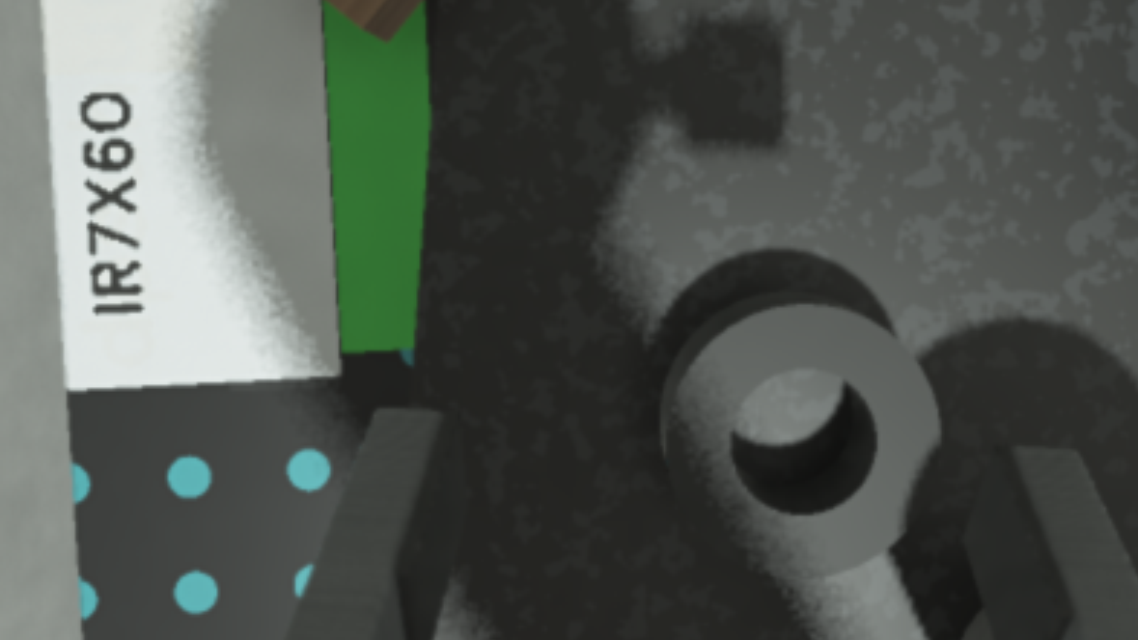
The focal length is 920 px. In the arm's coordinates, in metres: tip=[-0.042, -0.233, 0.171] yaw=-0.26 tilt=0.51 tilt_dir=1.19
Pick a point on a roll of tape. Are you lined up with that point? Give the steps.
Roll of tape: pixel (820, 505)
Going straight down, the gripper lands at: (662, 327)
Error right in the picture ≈ 0.036 m
Error up in the picture ≈ -0.035 m
Picture right, in the arm's axes = (cos(yaw), sin(yaw)) = (cos(-0.26), sin(-0.26)) = (0.966, -0.257)
Picture up, in the arm's axes = (-sin(yaw), cos(yaw)) = (0.257, 0.966)
Move = error right × picture right + error up × picture up = 0.036 × (0.966, -0.257) + (-0.035) × (0.257, 0.966) = (0.026, -0.043) m
Target = tip + move = (-0.042, -0.233) + (0.026, -0.043) = (-0.016, -0.276) m
Distance to move = √(0.026² + (-0.043)²) = 0.050 m
Lined up (within 0.02 m)? 0.050 ≥ 0.02, so no
